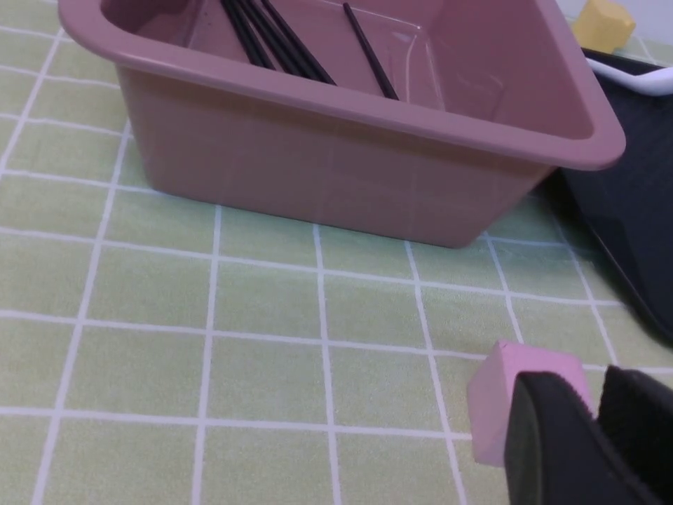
**What's farther from the viewpoint: pixel (x=291, y=352) or pixel (x=302, y=51)?**
pixel (x=302, y=51)

**Depth to pixel (x=355, y=381), please.**
255 mm

**Estimate the distance from the camera to pixel (x=394, y=366).**
265 mm

**i need the depth for pixel (x=484, y=271)**
324 mm

**Now find how far pixel (x=355, y=381) is from pixel (x=291, y=352).**
28 mm

**Check if pixel (x=2, y=347) is closer to camera than pixel (x=57, y=109). True or false?**
true

**Estimate the real-world distance between pixel (x=394, y=366) and pixel (x=57, y=109).**
206 mm

**Distance, pixel (x=484, y=271) to pixel (x=2, y=347)?**
219 mm

